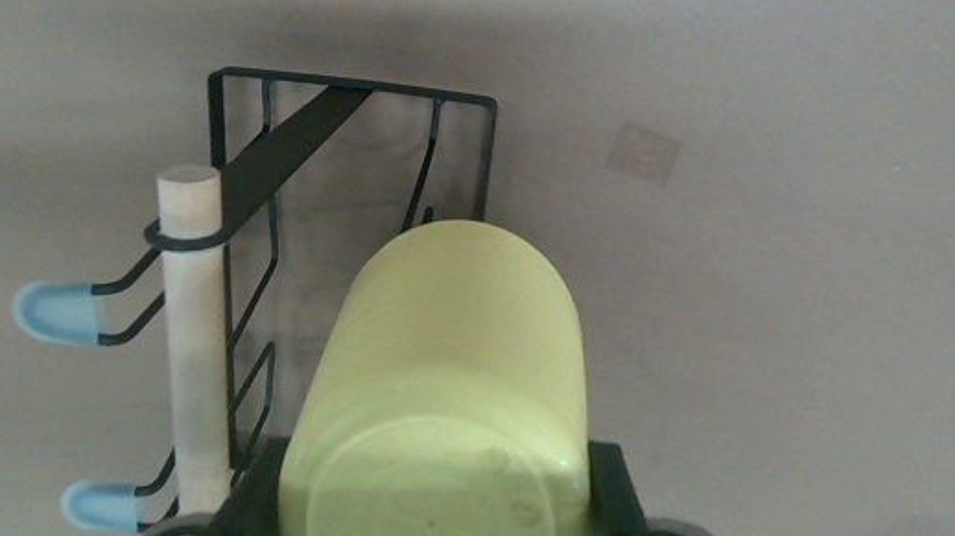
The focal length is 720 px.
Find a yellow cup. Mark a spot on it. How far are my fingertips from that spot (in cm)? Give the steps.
Where the fingertips would meet: pixel (448, 476), depth ≈ 16.4 cm
Yellow cup: pixel (436, 489), depth ≈ 12.6 cm
Forward = object depth - fingertip depth = 12.6 - 16.4 = -3.8 cm
Right of the fingertips ≈ 0.0 cm
Down from the fingertips ≈ -1.1 cm
Distance = sqrt(forward^2 + right^2 + down^2) = sqrt((-3.8)^2 + 0.0^2 + (-1.1)^2) = 4.0 cm
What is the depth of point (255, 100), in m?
0.330
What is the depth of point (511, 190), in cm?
34.0
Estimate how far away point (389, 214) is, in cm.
34.8
